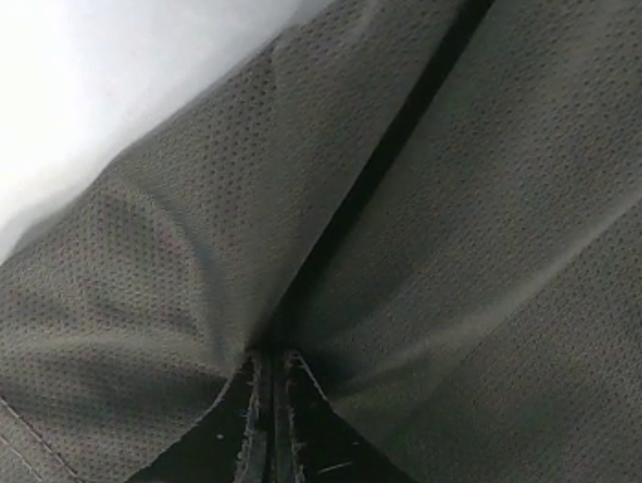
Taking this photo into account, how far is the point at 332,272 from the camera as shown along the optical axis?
13.4cm

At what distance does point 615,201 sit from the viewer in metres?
0.117

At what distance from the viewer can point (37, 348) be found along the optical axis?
0.472 feet

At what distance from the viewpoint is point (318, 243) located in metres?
0.132

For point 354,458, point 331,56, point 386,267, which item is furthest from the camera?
point 386,267

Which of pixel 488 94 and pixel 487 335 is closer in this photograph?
pixel 488 94

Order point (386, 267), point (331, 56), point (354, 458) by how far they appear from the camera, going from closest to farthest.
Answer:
point (354, 458), point (331, 56), point (386, 267)

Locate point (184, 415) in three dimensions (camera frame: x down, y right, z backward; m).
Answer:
(0.038, -0.030, -0.153)

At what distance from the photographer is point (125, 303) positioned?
13.6cm

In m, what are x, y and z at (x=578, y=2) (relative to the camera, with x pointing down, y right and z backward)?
(-0.033, 0.035, -0.102)

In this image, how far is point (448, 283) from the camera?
0.422ft

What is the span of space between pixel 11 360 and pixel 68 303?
0.022 m

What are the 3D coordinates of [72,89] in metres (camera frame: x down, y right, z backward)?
(-0.026, -0.043, -0.122)

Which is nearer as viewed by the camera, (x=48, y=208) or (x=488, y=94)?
(x=488, y=94)

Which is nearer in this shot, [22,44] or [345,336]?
[22,44]

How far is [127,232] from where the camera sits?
130 mm

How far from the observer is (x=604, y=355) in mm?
135

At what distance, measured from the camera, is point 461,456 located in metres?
0.155

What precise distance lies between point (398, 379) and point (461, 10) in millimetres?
72

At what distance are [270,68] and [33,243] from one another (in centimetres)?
6.0

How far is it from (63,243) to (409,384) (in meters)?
0.074

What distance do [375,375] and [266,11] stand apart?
0.071 meters
